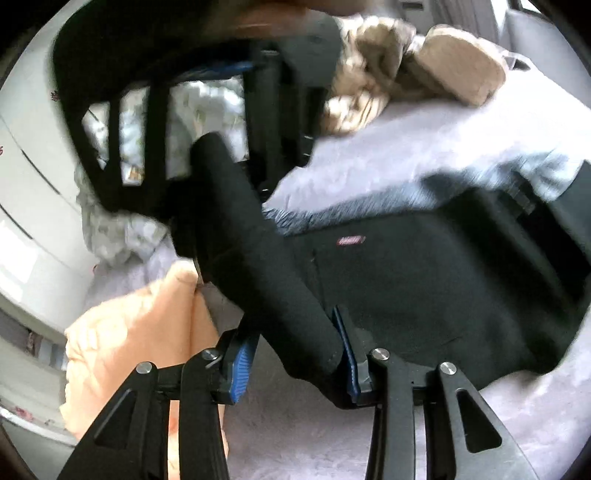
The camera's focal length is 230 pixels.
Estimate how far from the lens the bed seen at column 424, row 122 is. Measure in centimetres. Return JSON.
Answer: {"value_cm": 31.3}
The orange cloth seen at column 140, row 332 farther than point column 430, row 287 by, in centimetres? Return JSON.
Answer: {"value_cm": 10.1}
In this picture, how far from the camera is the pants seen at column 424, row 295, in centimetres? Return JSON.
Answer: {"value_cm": 16.4}
